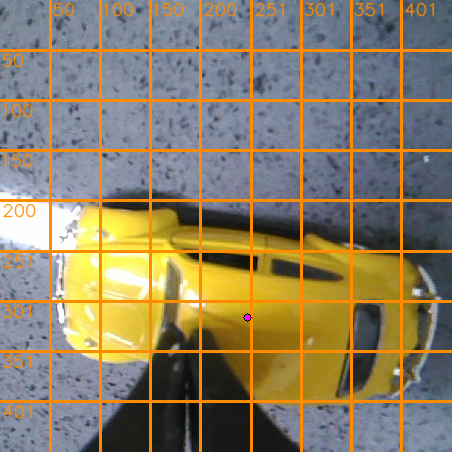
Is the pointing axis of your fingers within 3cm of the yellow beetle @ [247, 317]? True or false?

true

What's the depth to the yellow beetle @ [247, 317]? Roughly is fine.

12cm

